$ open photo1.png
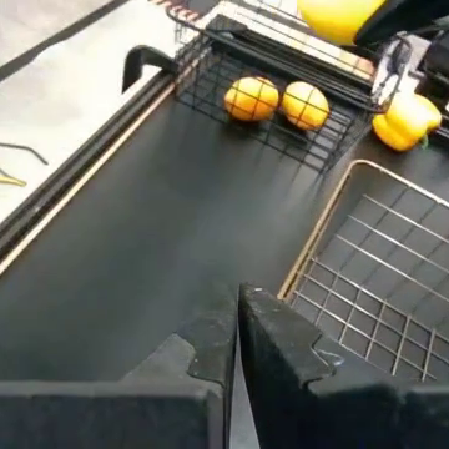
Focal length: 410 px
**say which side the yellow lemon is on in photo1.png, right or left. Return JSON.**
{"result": "right"}

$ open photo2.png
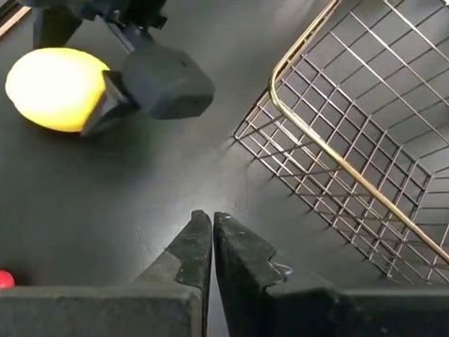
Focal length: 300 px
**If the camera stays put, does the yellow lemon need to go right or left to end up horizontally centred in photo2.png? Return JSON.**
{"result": "right"}

